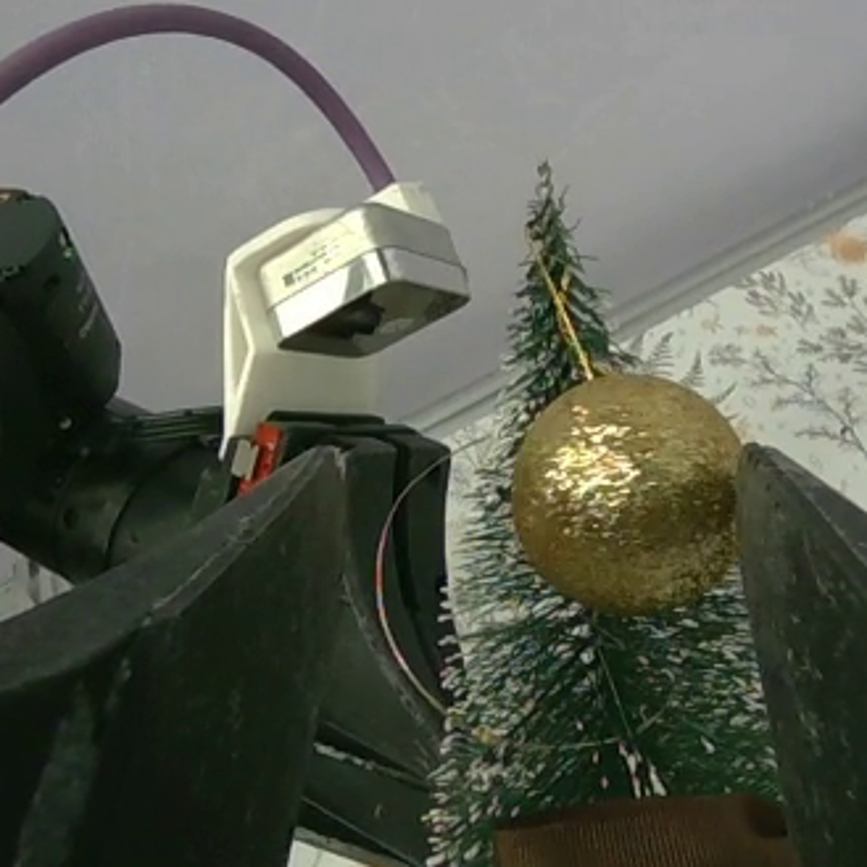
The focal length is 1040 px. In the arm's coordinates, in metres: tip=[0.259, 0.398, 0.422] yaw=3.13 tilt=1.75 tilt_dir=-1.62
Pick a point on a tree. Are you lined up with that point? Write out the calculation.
Tree: pixel (578, 707)
Where the gripper would land if lowered vertically: (542, 501)
Error right in the image ≈ -0.005 m (as if seen from straight overhead; perspective puts the point's pixel right of the landing spot)
Error up in the image ≈ -0.006 m
Image right, in the arm's axes = (cos(yaw), sin(yaw)) = (cos(3.13), sin(3.13)) = (-1.000, 0.012)
Image up, in the arm's axes = (-sin(yaw), cos(yaw)) = (-0.012, -1.000)
Move = error right × image right + error up × image up = -0.005 × (-1.000, 0.012) + (-0.006) × (-0.012, -1.000) = (0.005, 0.006) m
Target = tip + move = (0.259, 0.398) + (0.005, 0.006) = (0.264, 0.404) m
Length of the move = √(0.005² + 0.006²) = 0.008 m
Lined up (within 0.02 m)? 0.008 < 0.02, so yes
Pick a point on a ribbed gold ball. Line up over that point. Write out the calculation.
Ribbed gold ball: pixel (625, 465)
Where the gripper would land if lowered vertically: (542, 501)
Error right in the image ≈ 0.014 m
Error up in the image ≈ 0.001 m
Image right, in the arm's axes = (cos(yaw), sin(yaw)) = (cos(3.13), sin(3.13)) = (-1.000, 0.012)
Image up, in the arm's axes = (-sin(yaw), cos(yaw)) = (-0.012, -1.000)
Move = error right × image right + error up × image up = 0.014 × (-1.000, 0.012) + 0.001 × (-0.012, -1.000) = (-0.014, -0.001) m
Target = tip + move = (0.259, 0.398) + (-0.014, -0.001) = (0.245, 0.397) m
Length of the move = √((-0.014)² + (-0.001)²) = 0.014 m
Lined up to begin with (within 0.02 m)? 0.014 < 0.02, so yes
